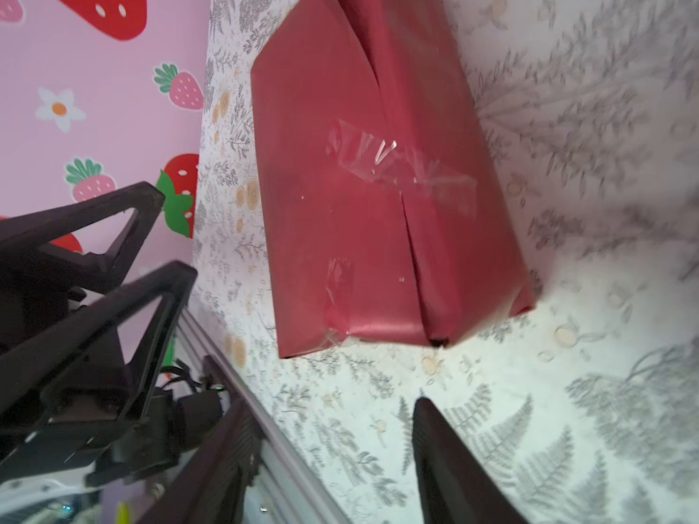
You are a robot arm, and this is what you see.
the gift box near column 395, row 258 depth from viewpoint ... 127 mm
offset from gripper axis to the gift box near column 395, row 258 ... right: 27 mm, up: 23 mm
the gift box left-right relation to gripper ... right
